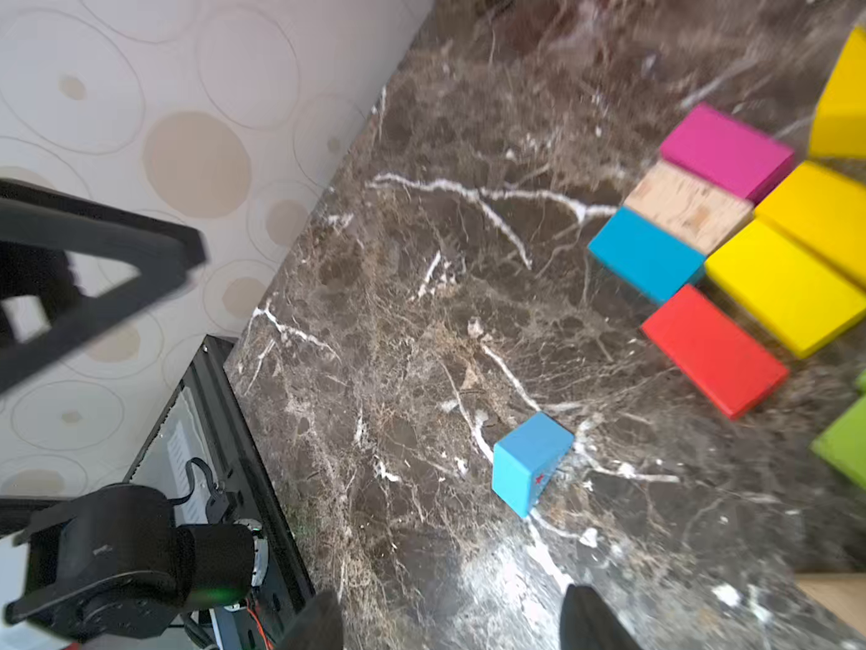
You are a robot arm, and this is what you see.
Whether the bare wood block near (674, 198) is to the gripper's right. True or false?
true
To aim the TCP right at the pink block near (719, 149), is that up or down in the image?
up
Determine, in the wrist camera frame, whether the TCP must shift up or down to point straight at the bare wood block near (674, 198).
up
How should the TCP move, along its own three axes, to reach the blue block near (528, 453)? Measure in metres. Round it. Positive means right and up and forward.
[0.04, -0.06, 0.13]
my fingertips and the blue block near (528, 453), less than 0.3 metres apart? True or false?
true
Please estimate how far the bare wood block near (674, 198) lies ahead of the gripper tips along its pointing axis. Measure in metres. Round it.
0.19
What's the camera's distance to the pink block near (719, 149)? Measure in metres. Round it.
0.23
